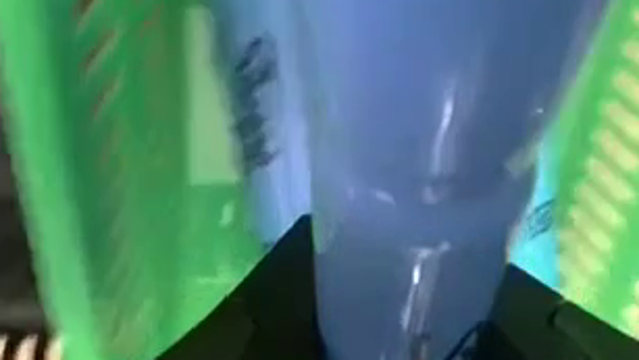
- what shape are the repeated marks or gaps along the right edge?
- narrow slanted slots
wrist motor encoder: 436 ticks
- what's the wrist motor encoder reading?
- 436 ticks
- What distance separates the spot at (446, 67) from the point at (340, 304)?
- 1.2 in
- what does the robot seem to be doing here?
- it seems to be picking up or placing a shiny blue object.
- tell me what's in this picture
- a blurry close-up of a shiny blue object between black gripper fingers, with bright green slotted plastic around it and light blue surfaces with dark markings behind it.
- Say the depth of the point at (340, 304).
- 2.7 in
